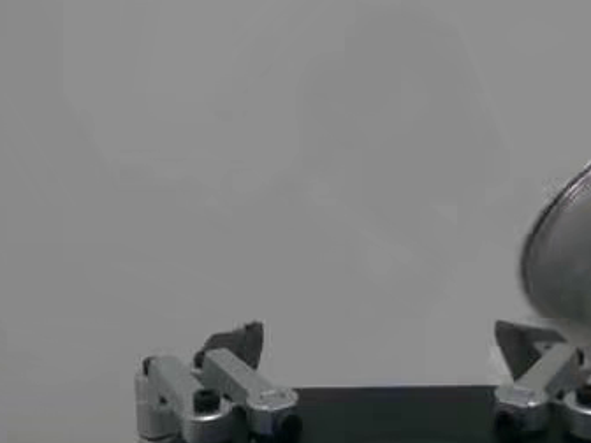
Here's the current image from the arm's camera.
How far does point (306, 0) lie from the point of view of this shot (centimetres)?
I'd say 55.6 cm.
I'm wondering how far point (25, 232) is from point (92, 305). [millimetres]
Roughly 103 mm.
